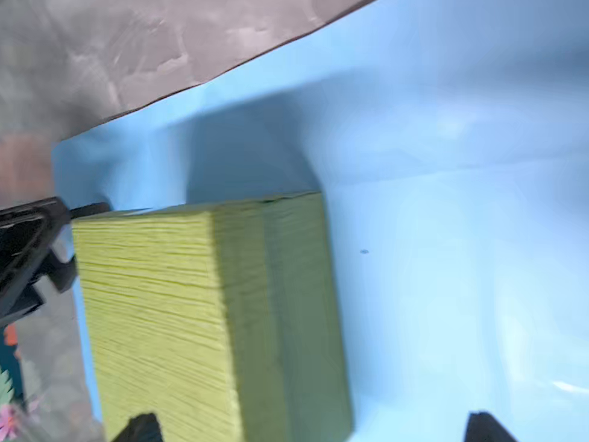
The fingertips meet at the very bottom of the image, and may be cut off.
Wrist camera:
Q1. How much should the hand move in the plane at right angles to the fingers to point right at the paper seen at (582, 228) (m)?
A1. 0.099 to the right and 0.014 up

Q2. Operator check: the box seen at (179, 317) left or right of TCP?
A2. left

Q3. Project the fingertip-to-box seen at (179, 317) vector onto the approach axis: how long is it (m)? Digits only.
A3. 0.074

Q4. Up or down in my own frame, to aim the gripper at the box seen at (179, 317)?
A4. down

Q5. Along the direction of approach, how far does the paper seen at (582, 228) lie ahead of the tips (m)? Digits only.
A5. 0.063

